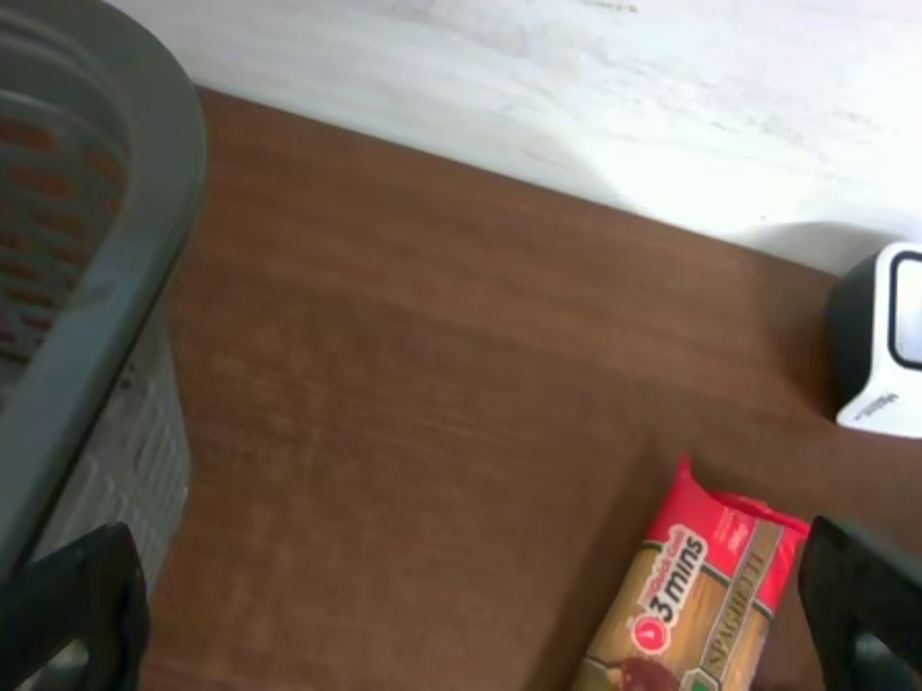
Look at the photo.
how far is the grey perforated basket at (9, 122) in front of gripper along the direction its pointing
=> 16.5 cm
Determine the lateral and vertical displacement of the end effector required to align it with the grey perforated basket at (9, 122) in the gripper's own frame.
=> left 16.2 cm, then up 3.3 cm
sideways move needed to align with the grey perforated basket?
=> left 16.2 cm
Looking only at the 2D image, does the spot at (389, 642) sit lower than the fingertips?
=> yes
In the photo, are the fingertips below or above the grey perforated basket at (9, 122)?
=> below
